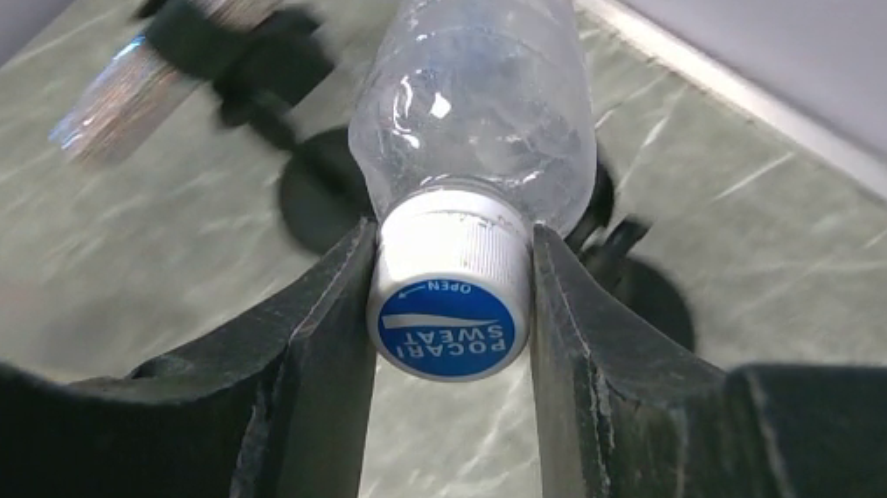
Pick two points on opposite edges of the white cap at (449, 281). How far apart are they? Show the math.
Real size ≈ 3.6 cm
Edge pixels: (449, 189), (449, 380)
Apparent size = 380 - 189 = 191 px
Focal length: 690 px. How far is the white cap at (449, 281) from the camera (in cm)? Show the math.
Distance from the camera = focal length × real size / apparent size = 690 × 3.6 / 191 = 13.0 cm
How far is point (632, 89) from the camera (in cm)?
53.6
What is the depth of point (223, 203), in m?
0.568
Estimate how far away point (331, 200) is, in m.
0.531
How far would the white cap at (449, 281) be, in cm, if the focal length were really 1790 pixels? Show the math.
Distance from the camera = focal length × real size / apparent size = 1790 × 3.6 / 191 = 33.7 cm
